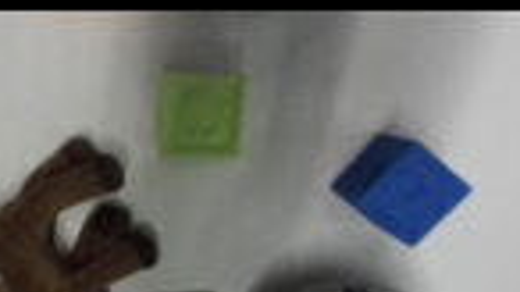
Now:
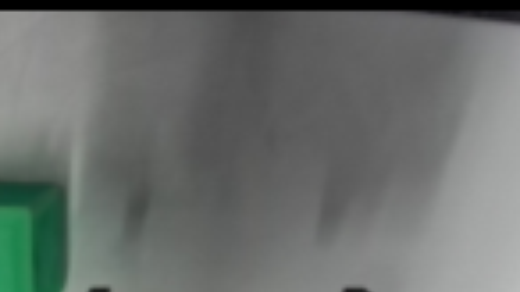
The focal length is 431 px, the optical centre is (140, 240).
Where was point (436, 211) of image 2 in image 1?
out of view
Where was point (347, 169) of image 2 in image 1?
out of view
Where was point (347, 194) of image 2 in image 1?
out of view
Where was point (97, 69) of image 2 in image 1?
out of view
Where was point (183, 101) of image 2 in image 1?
out of view
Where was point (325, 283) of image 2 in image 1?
out of view
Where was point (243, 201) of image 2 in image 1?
out of view
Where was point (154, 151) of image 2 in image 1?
out of view
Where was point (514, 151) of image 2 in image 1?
out of view
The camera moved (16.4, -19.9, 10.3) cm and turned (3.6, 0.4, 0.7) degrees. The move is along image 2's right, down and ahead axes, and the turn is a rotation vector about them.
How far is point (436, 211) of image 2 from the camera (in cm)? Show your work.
Match in image 1: out of view, so can't triangulate
Depth ≈ 20.1 cm
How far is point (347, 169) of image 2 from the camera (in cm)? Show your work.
Match in image 1: out of view, so can't triangulate
Depth ≈ 19.7 cm
